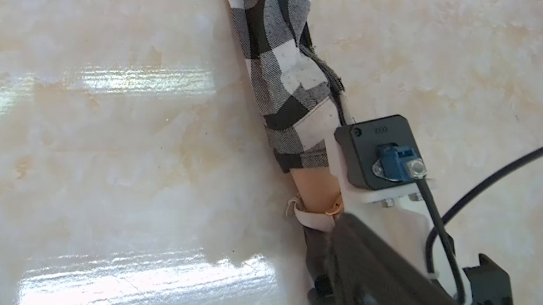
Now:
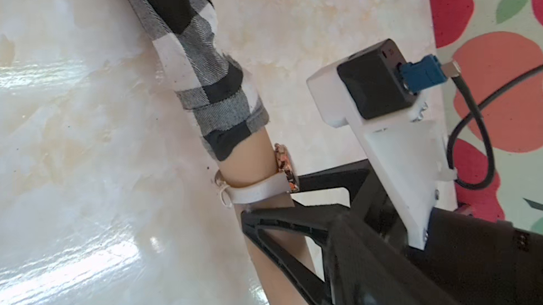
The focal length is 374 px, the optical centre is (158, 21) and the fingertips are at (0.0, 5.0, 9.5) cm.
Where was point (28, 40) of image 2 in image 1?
[173, 51]
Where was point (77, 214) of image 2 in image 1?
[212, 216]
